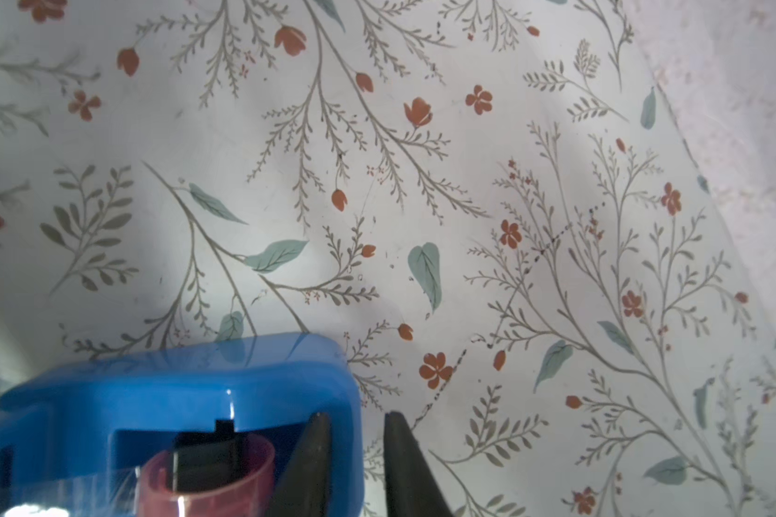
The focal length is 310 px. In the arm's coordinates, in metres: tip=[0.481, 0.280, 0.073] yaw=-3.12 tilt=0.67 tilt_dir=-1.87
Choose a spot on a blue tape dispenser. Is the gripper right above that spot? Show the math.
Blue tape dispenser: at (157, 416)
Spot straight below the gripper: (358, 429)
Error right in the image ~ -0.059 m
Error up in the image ~ 0.004 m
Image right, in the arm's axes = (cos(yaw), sin(yaw)) = (cos(-3.12), sin(-3.12)) = (-1.000, -0.022)
Image up, in the arm's axes = (-sin(yaw), cos(yaw)) = (0.022, -1.000)
Move = error right * image right + error up * image up = -0.059 * (-1.000, -0.022) + 0.004 * (0.022, -1.000) = (0.059, -0.003) m
Target = tip + move = (0.481, 0.280) + (0.059, -0.003) = (0.540, 0.277) m
Length of the move = sqrt(0.059**2 + (-0.003)**2) = 0.059 m
Lined up (within 0.02 m)? 0.059 >= 0.02, so no
